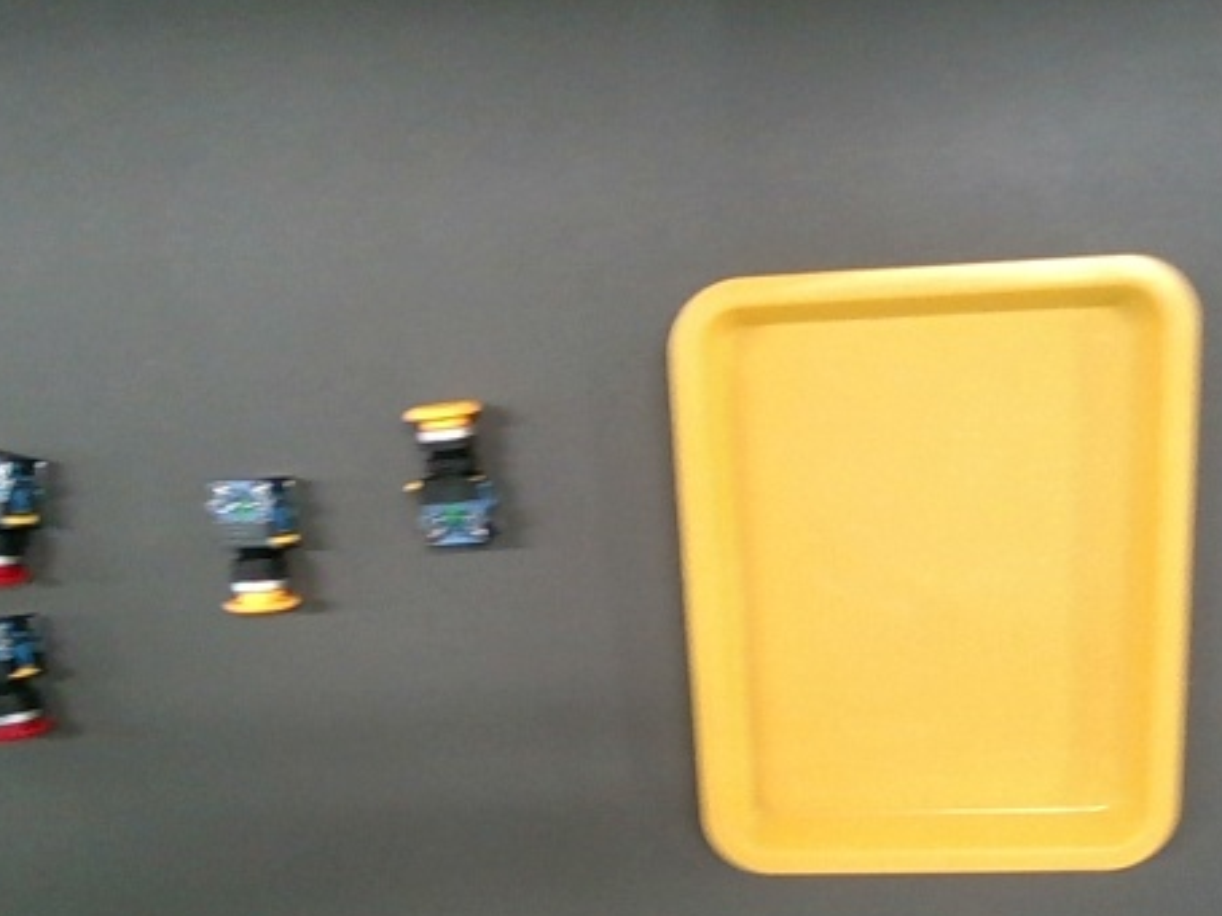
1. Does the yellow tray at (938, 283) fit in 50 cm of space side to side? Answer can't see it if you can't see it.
yes
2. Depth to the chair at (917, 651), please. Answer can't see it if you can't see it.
can't see it
